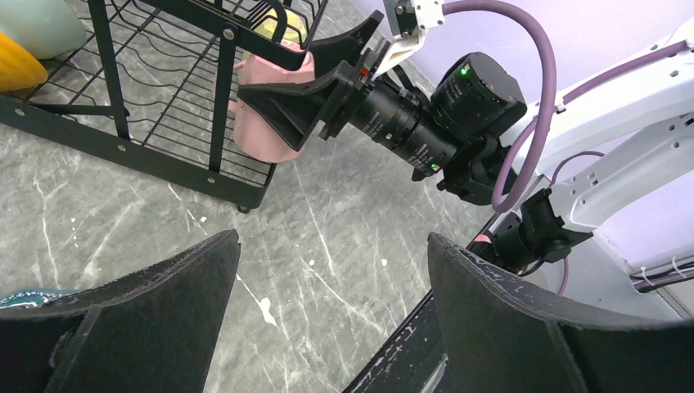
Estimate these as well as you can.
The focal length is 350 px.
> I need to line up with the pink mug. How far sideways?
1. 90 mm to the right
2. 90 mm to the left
2. 90 mm to the left
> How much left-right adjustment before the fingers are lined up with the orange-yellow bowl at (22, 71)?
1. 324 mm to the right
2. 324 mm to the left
2. 324 mm to the left
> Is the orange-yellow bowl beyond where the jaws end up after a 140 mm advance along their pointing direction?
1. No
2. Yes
2. Yes
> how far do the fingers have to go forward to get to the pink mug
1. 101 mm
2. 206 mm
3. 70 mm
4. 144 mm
2. 206 mm
